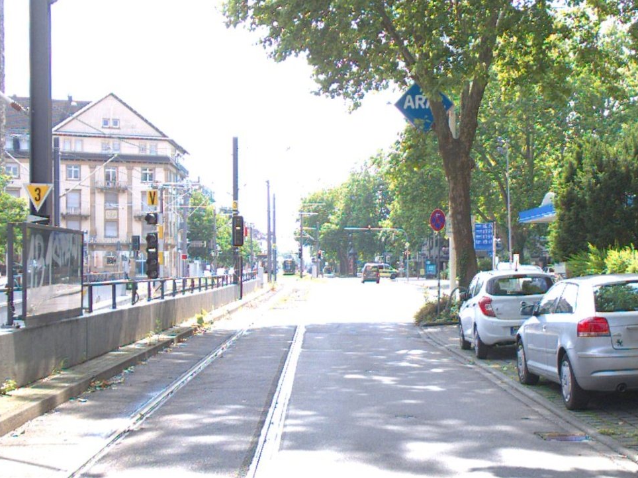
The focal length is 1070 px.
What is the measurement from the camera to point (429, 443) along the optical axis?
9.40 meters

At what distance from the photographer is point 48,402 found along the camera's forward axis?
11542mm

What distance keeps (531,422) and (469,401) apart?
1.60m

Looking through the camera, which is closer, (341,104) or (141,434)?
(141,434)

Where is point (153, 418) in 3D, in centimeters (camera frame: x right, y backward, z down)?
(-170, -1102, 176)

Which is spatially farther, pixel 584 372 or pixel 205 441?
pixel 584 372

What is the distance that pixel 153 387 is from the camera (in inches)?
549

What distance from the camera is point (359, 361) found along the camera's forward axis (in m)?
17.7

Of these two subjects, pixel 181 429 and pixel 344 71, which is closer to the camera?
pixel 181 429

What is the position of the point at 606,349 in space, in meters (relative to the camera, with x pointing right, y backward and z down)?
(3.06, -11.25, 1.12)

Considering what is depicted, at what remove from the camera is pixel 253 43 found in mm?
33583

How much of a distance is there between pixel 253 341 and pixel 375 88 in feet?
59.0

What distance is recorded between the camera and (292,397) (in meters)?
12.7

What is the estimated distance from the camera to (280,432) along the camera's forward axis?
1007cm

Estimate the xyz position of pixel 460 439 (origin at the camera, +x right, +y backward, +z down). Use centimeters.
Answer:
(130, -970, 175)

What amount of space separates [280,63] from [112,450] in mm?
26664

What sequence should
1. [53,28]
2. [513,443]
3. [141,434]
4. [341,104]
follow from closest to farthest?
[513,443]
[141,434]
[53,28]
[341,104]

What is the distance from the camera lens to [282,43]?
1196 inches

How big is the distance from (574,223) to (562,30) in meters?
14.2

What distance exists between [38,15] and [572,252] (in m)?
31.0

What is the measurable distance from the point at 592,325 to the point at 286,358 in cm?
815

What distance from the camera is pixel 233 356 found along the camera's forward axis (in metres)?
19.1

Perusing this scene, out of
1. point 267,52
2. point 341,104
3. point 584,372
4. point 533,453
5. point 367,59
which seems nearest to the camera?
point 533,453
